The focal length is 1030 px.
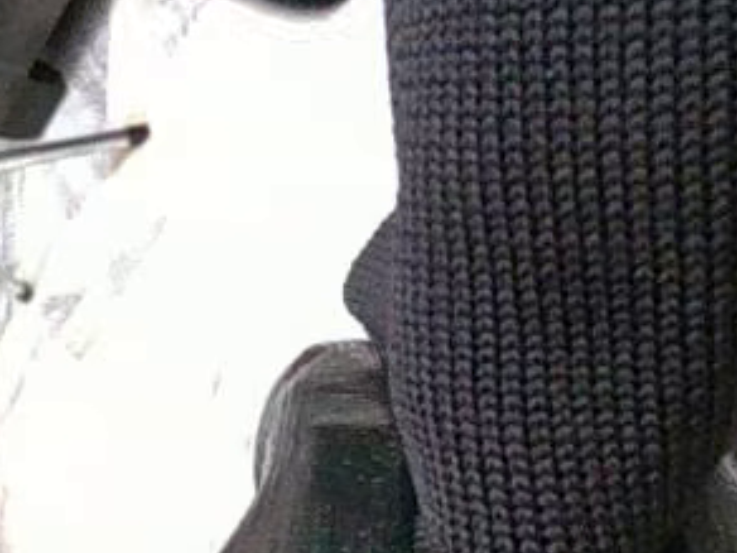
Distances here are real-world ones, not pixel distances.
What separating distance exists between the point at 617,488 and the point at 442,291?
0.046ft

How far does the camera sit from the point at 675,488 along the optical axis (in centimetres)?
5.4

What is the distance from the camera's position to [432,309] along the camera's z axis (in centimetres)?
5.6

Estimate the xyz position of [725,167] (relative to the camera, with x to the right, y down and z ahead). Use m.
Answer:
(0.018, -0.005, 0.052)

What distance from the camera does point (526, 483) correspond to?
53mm

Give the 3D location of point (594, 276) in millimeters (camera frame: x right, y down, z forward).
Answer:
(12, 0, 53)

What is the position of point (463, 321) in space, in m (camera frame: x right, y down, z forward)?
(0.005, 0.002, 0.054)

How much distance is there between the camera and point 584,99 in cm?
5.2

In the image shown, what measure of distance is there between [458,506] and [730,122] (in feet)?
0.081

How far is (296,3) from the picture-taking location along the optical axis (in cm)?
14.6

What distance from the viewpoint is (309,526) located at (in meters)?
0.061

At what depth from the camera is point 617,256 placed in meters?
0.052

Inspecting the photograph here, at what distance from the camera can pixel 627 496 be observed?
0.053 metres

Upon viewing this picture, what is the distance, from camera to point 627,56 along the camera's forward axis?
0.170 ft
